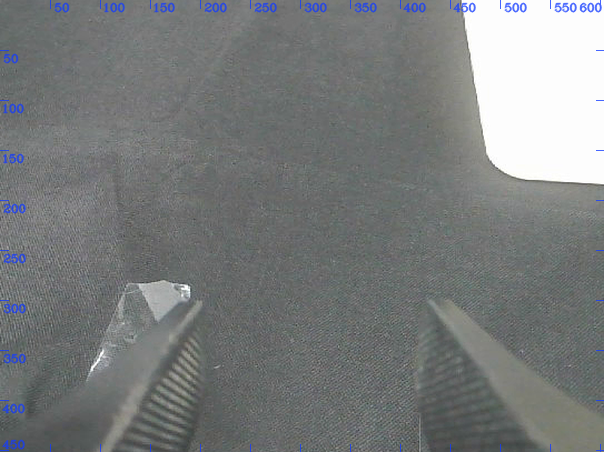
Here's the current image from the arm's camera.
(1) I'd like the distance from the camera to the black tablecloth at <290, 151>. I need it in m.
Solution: 0.501 m
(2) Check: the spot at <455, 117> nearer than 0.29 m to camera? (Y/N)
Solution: N
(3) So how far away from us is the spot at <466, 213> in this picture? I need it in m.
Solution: 0.456 m
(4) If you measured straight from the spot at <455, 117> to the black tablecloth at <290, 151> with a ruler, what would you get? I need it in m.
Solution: 0.162 m
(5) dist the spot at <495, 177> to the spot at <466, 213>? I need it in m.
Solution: 0.051 m
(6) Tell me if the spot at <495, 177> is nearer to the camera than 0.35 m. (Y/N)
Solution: N
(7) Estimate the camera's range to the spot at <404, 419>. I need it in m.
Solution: 0.361 m
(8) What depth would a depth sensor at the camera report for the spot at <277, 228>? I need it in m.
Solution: 0.451 m
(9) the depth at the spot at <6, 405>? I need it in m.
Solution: 0.370 m
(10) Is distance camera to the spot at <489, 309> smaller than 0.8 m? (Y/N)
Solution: Y
